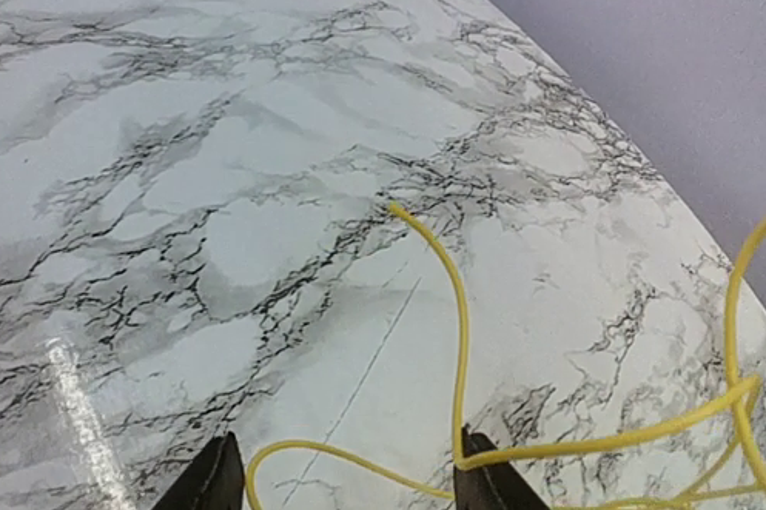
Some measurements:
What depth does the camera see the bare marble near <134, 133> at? 237 millimetres
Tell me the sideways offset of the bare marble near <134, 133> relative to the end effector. 103 millimetres left
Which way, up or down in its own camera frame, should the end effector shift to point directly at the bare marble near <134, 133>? up
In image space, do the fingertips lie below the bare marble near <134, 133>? yes
